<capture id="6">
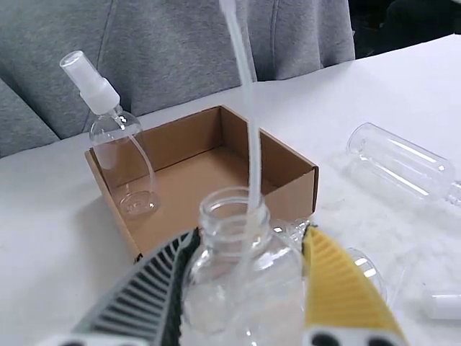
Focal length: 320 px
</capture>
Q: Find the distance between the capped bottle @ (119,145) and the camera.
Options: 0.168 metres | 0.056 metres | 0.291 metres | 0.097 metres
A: 0.291 metres
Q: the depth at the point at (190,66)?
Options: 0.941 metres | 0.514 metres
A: 0.514 metres
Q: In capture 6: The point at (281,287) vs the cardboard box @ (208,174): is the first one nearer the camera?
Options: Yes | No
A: Yes
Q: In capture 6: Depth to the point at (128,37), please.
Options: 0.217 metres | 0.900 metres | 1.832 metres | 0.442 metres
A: 0.442 metres
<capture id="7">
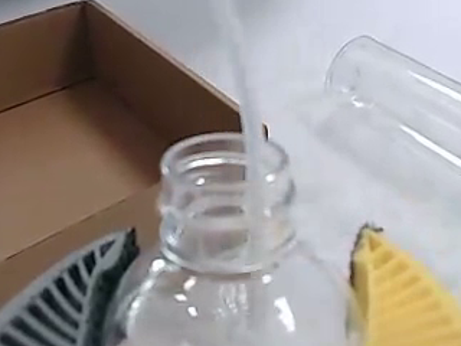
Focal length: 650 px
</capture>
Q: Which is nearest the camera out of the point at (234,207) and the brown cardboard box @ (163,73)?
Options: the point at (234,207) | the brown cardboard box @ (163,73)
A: the point at (234,207)
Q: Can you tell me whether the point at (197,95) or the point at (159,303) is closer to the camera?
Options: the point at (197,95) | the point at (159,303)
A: the point at (159,303)
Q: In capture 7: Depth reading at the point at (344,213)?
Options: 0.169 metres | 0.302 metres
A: 0.302 metres
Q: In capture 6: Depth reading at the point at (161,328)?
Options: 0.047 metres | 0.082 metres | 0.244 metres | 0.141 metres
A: 0.082 metres
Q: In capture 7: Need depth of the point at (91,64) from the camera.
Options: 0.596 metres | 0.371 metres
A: 0.371 metres
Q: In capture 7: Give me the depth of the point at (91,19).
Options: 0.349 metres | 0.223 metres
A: 0.349 metres
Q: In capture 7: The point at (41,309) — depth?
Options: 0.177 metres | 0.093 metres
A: 0.093 metres
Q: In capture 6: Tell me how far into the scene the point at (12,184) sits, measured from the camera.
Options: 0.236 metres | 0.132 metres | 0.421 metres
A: 0.421 metres
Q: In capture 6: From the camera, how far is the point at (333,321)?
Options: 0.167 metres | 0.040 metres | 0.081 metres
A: 0.081 metres
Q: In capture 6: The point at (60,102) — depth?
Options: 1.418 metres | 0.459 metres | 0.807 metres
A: 0.459 metres
